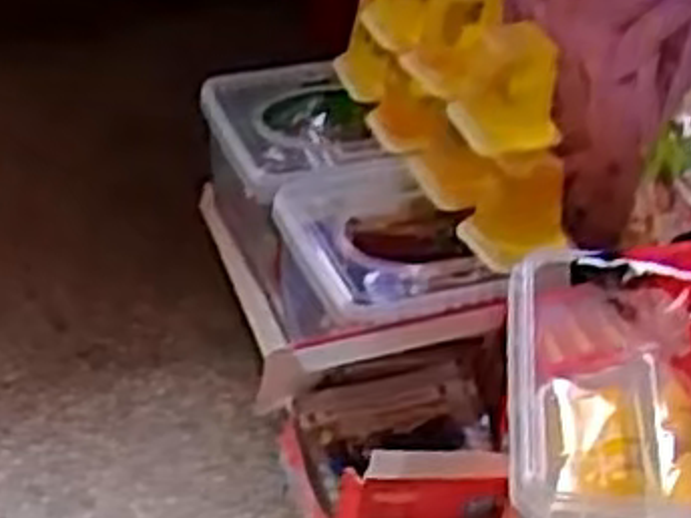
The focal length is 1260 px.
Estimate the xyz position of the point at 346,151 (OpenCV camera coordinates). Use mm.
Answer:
(0, -87, 1032)

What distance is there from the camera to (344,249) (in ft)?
3.03

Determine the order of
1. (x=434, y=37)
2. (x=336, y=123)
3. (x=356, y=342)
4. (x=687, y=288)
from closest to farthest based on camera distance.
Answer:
(x=687, y=288), (x=356, y=342), (x=434, y=37), (x=336, y=123)

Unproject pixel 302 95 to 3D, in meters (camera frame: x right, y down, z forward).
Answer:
(-0.037, -0.138, 1.077)

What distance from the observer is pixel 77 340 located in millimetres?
1150

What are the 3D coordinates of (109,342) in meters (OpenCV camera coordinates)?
(-0.219, 0.077, 1.160)

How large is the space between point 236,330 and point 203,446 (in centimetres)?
15.2

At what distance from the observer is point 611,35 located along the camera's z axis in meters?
0.92

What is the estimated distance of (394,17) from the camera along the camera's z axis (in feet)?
3.30

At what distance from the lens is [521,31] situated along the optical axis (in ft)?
2.96

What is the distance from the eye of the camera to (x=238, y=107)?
1040mm

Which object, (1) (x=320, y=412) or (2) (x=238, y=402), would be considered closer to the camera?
(1) (x=320, y=412)

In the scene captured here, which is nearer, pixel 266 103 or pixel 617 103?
pixel 617 103

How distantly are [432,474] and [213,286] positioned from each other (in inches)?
20.00

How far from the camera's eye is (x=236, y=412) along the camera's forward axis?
3.574 ft

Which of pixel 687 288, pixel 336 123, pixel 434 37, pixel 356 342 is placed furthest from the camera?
pixel 336 123

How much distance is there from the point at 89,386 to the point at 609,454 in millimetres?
613

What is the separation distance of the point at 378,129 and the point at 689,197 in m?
0.35

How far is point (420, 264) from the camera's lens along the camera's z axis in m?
0.93

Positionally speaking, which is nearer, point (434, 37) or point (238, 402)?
point (434, 37)

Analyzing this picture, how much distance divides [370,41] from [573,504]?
586 mm

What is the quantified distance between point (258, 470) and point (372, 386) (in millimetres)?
198

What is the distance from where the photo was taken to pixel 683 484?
56.0cm
